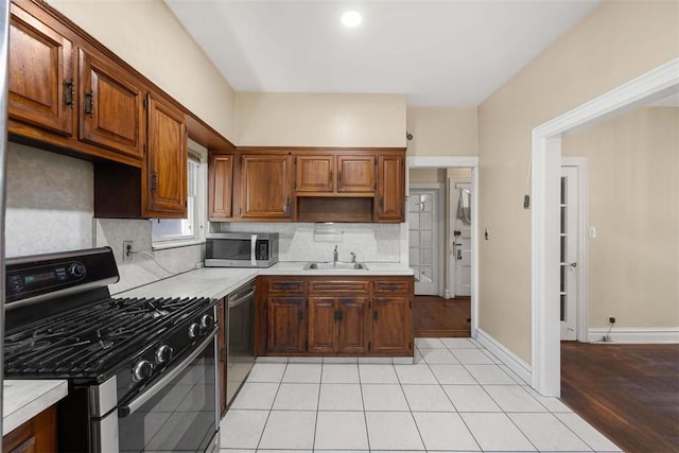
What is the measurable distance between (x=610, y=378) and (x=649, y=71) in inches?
101

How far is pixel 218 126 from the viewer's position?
9.31 ft

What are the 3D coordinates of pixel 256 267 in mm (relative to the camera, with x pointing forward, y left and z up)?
(3084, 842, -418)

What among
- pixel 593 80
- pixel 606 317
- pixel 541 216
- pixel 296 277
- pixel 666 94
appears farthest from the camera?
pixel 606 317

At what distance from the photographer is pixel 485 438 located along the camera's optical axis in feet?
6.47

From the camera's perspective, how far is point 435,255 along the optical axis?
5.81 meters

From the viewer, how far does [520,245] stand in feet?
9.17

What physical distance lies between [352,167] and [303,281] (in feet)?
4.34

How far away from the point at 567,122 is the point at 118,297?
3.24 metres

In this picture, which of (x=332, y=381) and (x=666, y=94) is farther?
(x=332, y=381)

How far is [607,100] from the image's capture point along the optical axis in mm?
1901

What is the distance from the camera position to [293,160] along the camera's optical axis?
3.31 m

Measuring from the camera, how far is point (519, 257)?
2811mm

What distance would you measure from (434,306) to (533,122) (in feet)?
10.9

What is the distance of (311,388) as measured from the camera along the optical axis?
8.39 ft

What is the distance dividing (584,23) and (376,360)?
3.15 m

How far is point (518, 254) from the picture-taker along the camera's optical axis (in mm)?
2830

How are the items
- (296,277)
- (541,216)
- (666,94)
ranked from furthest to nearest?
(296,277) > (541,216) > (666,94)

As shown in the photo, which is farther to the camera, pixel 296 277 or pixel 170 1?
pixel 296 277

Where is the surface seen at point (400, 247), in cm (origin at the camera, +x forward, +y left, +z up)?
(362, -72, -25)

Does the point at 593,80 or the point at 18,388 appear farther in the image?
the point at 593,80

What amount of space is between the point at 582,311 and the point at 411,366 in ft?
7.40

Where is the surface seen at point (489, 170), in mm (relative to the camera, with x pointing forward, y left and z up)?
(3408, -1677, 628)
